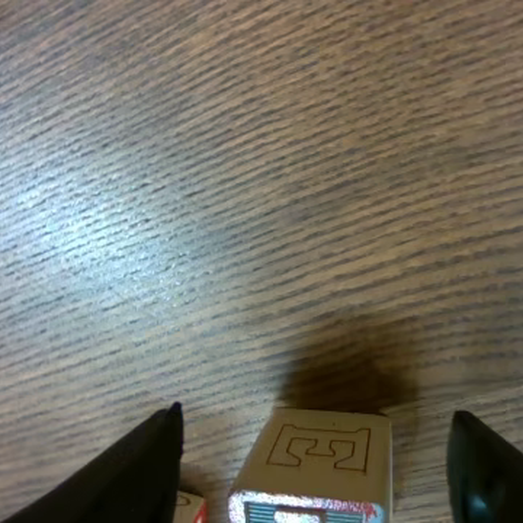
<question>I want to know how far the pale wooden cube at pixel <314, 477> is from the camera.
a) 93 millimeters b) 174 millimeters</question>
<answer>a) 93 millimeters</answer>
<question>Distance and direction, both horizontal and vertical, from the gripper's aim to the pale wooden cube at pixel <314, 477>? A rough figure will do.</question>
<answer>Right 0 millimeters / down 6 millimeters.</answer>
